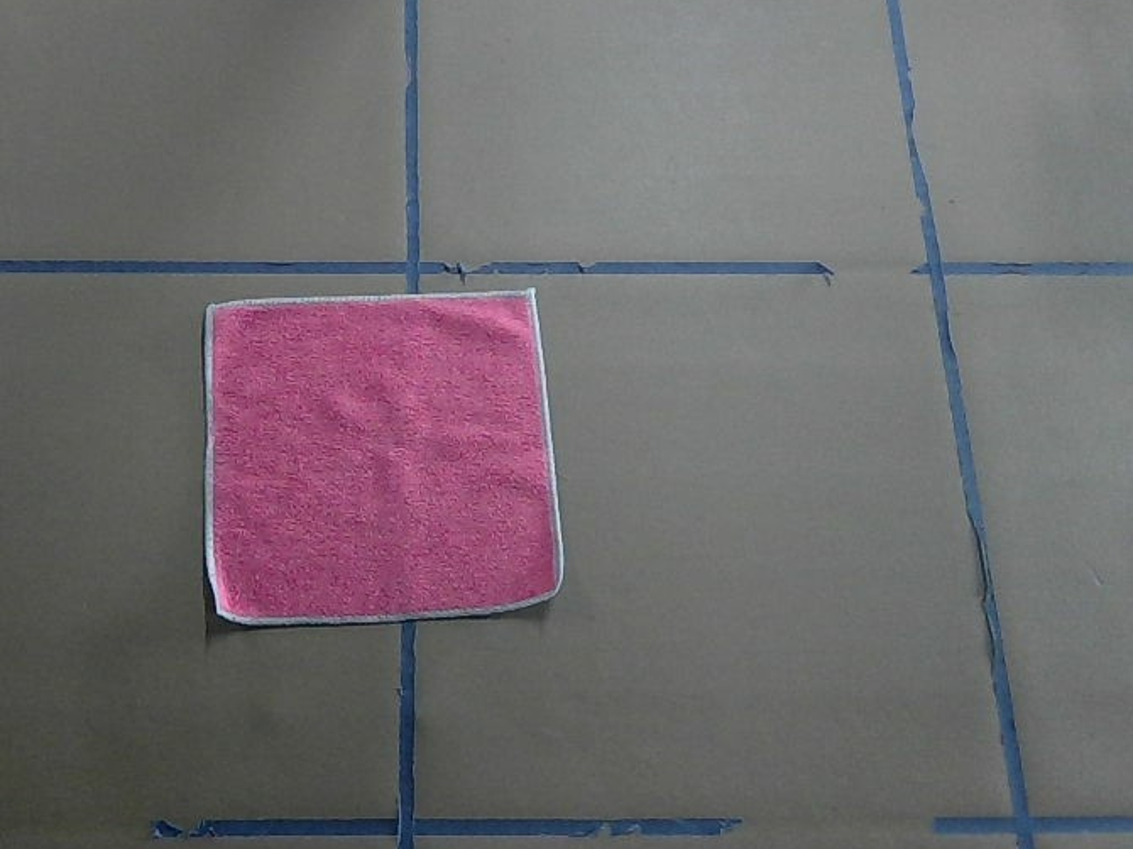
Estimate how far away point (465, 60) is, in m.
0.97
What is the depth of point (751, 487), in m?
0.84
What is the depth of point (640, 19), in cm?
97.9
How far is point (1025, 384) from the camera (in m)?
0.86
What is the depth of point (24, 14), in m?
0.97
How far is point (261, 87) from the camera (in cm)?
95.3
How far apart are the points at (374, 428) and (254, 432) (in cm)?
8.6
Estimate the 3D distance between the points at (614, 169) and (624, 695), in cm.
40.4
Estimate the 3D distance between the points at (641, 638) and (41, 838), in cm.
41.0
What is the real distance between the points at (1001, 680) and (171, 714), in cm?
55.3
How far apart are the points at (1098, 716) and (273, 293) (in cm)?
64.2
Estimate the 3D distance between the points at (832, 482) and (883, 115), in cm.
31.5
